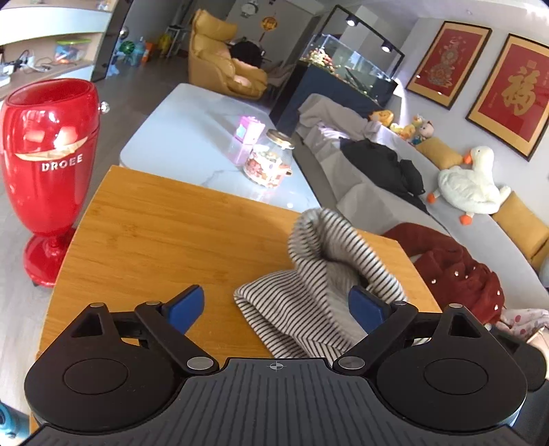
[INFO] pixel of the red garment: (456, 271)
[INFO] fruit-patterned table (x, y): not in this picture
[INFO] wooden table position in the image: (154, 233)
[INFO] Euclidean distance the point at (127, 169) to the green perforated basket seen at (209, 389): not found
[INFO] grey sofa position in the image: (480, 254)
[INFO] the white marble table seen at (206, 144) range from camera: 75.5 centimetres
